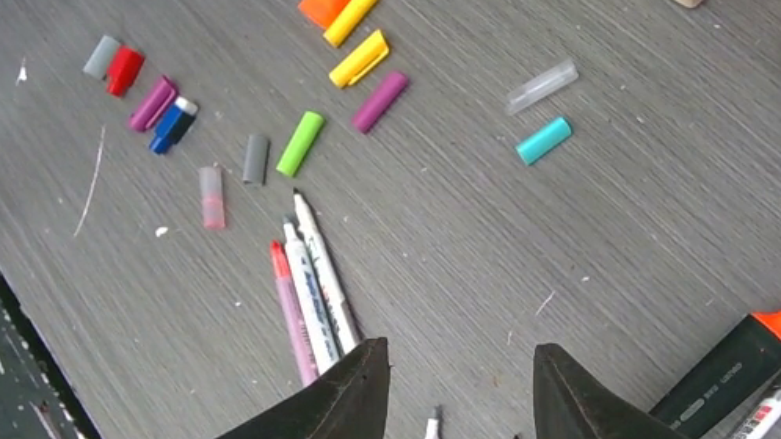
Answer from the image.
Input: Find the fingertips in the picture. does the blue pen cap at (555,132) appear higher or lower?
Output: higher
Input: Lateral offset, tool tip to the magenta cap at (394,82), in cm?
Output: left by 4.2
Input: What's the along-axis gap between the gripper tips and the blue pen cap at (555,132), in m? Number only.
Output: 0.193
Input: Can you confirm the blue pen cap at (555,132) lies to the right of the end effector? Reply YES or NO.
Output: YES
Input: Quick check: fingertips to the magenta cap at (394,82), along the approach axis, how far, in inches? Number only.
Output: 9.5
